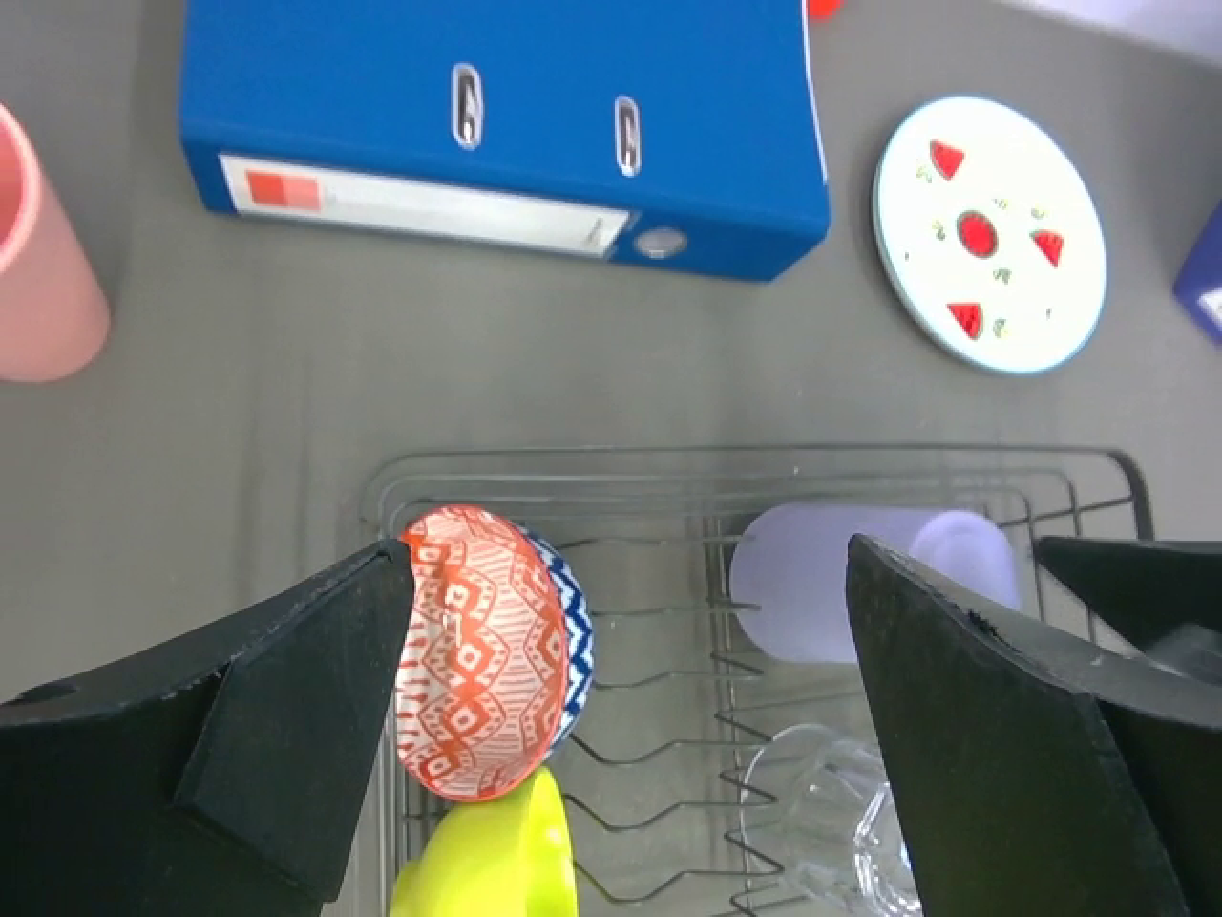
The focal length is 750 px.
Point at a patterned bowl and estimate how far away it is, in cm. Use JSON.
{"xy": [482, 682], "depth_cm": 27.9}
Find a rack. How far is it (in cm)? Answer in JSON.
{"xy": [646, 524], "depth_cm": 42.3}
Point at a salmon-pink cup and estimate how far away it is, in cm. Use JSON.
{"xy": [52, 304], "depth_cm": 27.4}
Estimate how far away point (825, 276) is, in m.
0.49
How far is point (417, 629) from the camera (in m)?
0.30
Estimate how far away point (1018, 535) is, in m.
0.51
